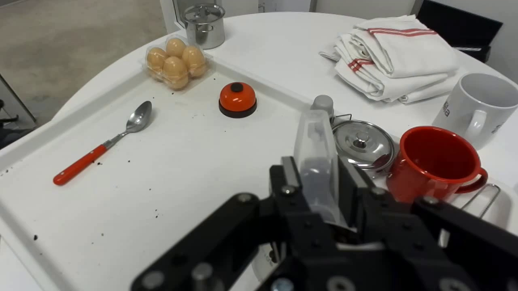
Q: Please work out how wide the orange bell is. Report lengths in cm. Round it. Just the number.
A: 7
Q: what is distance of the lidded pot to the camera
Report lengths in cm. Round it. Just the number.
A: 43
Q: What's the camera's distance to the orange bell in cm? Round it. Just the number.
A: 51
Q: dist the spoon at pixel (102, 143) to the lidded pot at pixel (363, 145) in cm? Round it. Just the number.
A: 42
